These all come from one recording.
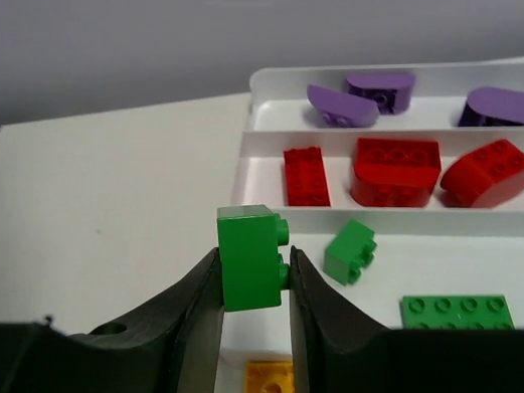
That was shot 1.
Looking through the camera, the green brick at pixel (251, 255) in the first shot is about 13 cm away.
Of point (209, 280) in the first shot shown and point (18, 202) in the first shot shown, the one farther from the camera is point (18, 202) in the first shot shown.
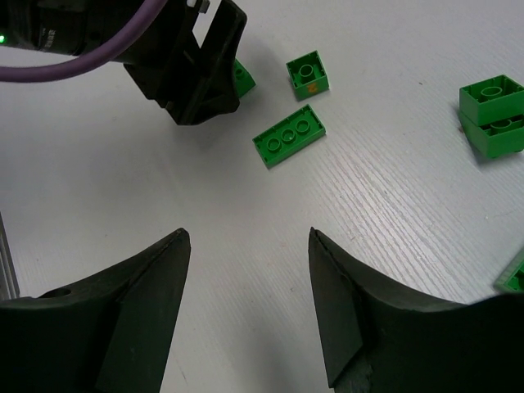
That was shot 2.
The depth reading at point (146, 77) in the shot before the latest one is 44 cm.
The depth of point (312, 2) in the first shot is 39 cm.
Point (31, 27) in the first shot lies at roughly 40 cm from the camera.
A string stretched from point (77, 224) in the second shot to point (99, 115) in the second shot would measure 14 cm.
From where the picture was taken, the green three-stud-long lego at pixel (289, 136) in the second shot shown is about 31 cm away.
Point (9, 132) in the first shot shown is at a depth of 43 cm.
